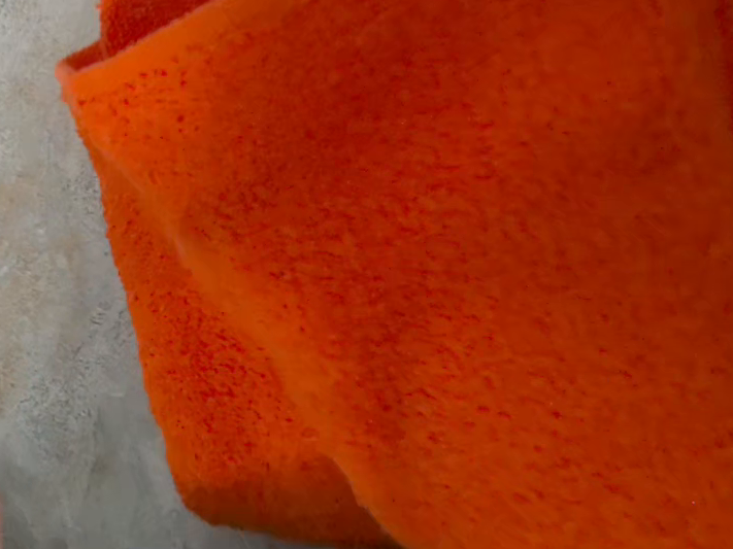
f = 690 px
The orange cloth at column 520, row 206 and pixel column 587, row 81 sit about 20 mm from each other.
Pixel column 694, row 378 appears at a camera distance of 129 mm.
Relative to the camera, pixel column 587, row 81 sits at a depth of 122 mm.
The orange cloth at column 520, row 206 is at a depth of 130 mm.
In this image, the depth of pixel column 400, row 190 is roughly 129 mm.
The distance from the camera to pixel column 390, row 230 is 131 mm.
Pixel column 555, row 61 has a depth from the camera of 122 mm.
